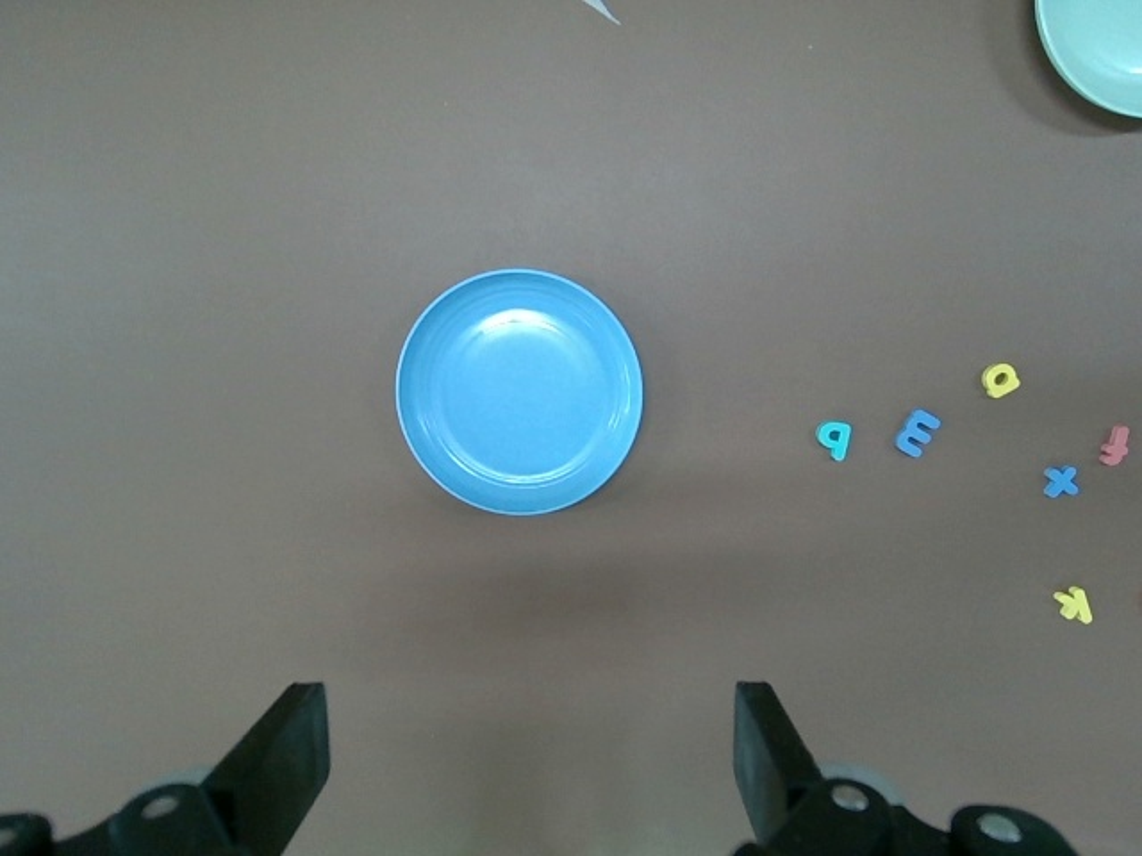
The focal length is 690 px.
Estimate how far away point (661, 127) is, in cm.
54.0
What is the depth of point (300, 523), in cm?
59.8
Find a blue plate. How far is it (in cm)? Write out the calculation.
Pixel: (518, 373)
Endpoints: (397, 392), (641, 392)
Apparent size = 641 - 397 = 244 px
Real size ≈ 19.6 cm
Depth = focal length * real size / apparent size = 690 * 19.6 / 244 = 55.4 cm
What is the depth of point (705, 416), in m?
0.576
